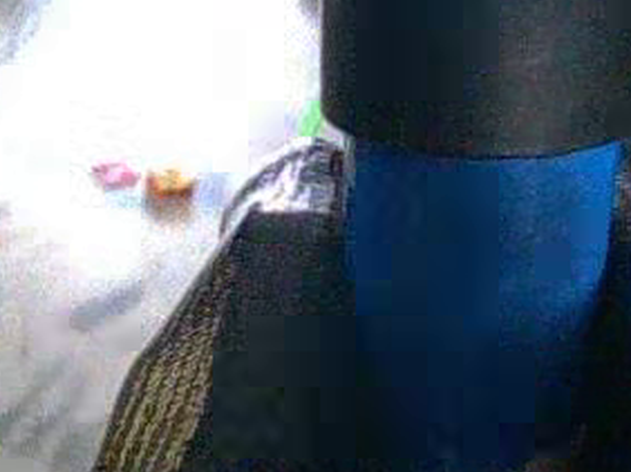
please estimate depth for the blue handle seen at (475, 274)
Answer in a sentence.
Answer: Relative to the camera, the blue handle seen at (475, 274) sits at a depth of 62 mm.
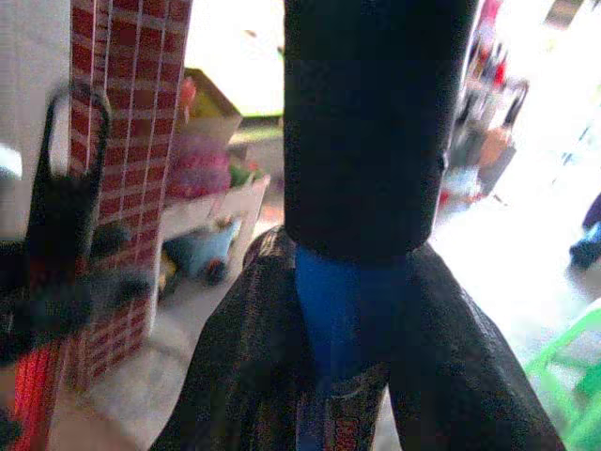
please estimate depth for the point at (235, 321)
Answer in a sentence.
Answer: Relative to the camera, the point at (235, 321) sits at a depth of 61 mm.
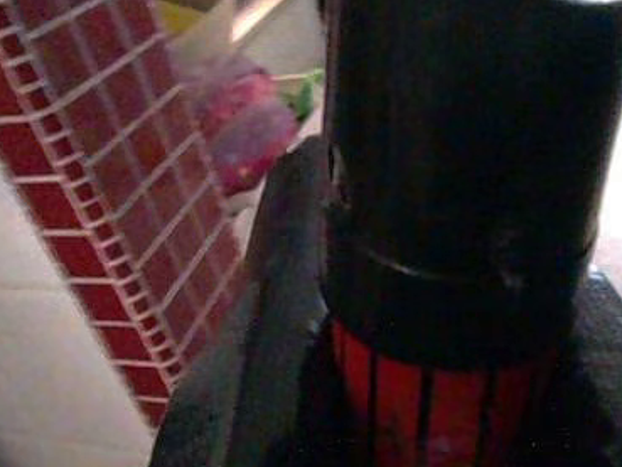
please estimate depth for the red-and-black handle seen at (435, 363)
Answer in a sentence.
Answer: Relative to the camera, the red-and-black handle seen at (435, 363) sits at a depth of 57 mm.
